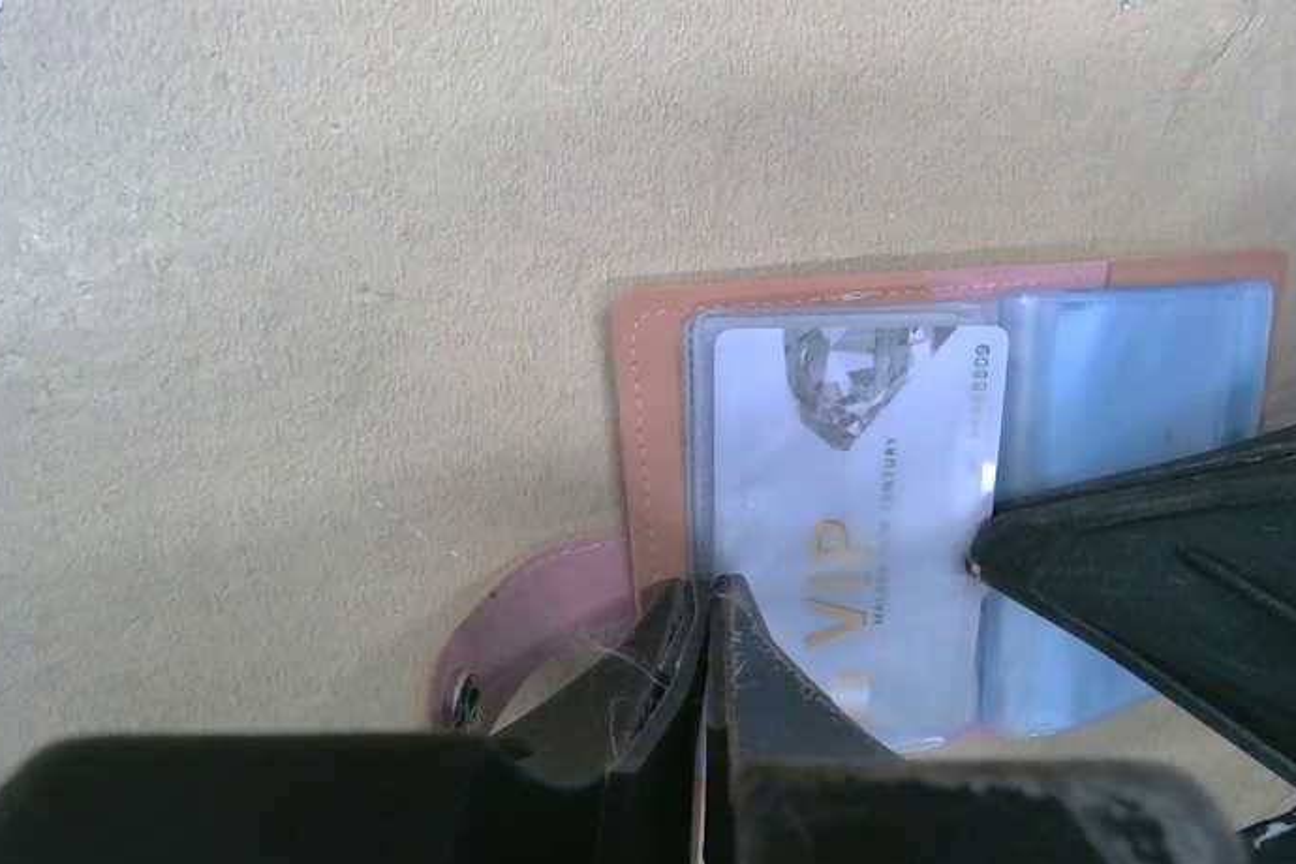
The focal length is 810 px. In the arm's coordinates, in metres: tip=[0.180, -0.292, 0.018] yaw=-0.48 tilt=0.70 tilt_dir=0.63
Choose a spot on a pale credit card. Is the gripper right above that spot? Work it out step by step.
Pale credit card: pixel (853, 408)
Spot straight below the gripper: (695, 579)
Error right in the picture ≈ 0.027 m
Error up in the picture ≈ 0.033 m
Picture right, in the arm's axes = (cos(yaw), sin(yaw)) = (cos(-0.48), sin(-0.48)) = (0.887, -0.462)
Picture up, in the arm's axes = (-sin(yaw), cos(yaw)) = (0.462, 0.887)
Move = error right × picture right + error up × picture up = 0.027 × (0.887, -0.462) + 0.033 × (0.462, 0.887) = (0.039, 0.017) m
Target = tip + move = (0.180, -0.292) + (0.039, 0.017) = (0.219, -0.275) m
Distance to move = √(0.039² + 0.017²) = 0.043 m
Lined up (within 0.02 m)? 0.043 ≥ 0.02, so no
